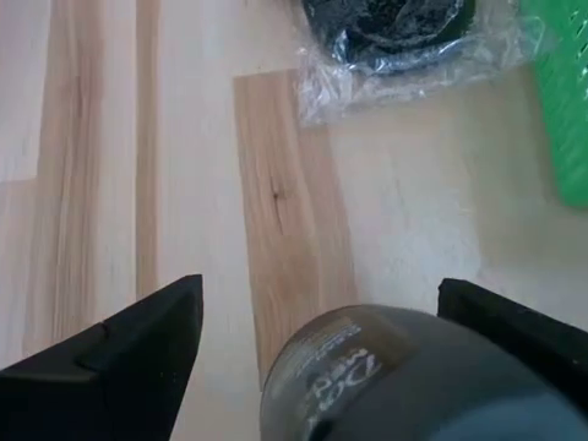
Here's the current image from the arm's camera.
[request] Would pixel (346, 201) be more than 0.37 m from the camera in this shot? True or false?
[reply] false
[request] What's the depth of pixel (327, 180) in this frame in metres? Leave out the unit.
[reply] 0.159
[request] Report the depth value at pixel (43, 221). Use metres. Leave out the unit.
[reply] 0.160
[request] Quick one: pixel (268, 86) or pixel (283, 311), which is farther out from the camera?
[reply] pixel (268, 86)
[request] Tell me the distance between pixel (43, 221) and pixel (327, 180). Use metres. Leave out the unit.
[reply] 0.118
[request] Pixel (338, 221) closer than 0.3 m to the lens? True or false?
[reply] true
